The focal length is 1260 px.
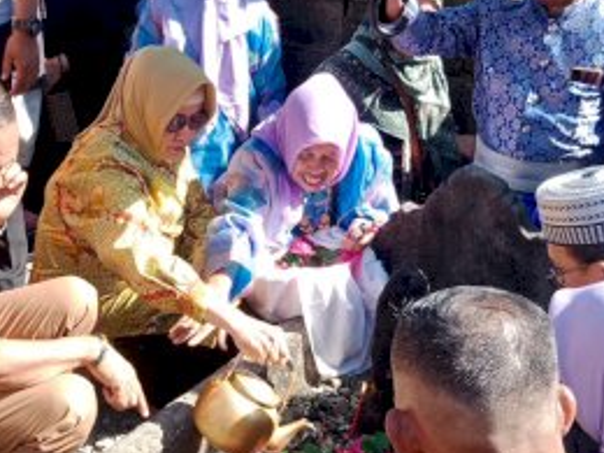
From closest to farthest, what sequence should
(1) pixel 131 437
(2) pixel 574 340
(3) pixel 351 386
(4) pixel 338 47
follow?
(2) pixel 574 340
(1) pixel 131 437
(3) pixel 351 386
(4) pixel 338 47

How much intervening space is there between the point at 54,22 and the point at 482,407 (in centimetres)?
409

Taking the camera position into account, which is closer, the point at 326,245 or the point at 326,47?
the point at 326,245

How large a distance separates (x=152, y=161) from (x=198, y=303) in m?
0.54

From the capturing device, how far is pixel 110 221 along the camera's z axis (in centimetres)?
386

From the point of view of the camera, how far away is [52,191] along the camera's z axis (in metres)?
4.03

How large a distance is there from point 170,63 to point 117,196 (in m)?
0.46

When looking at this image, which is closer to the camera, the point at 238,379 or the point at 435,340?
the point at 435,340

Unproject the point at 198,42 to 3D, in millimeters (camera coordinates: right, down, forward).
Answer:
(-424, -751, 5154)

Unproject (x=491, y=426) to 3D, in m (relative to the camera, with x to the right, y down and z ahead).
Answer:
(0.29, 0.30, 1.95)

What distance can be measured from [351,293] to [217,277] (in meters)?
0.49

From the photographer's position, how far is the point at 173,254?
4085mm

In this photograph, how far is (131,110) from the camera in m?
4.02

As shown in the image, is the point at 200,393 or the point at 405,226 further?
the point at 405,226

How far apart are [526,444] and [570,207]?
1.09 metres

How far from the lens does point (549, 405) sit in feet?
6.60

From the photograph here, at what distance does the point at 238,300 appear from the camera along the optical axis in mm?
4188

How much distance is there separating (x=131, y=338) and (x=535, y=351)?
2.28 metres

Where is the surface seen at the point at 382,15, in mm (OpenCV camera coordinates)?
(276, -734, 4417)

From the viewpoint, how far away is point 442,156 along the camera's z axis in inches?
195

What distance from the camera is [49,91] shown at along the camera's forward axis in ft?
18.5

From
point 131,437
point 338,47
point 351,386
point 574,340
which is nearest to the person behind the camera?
point 574,340

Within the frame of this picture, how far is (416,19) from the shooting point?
4.34 m
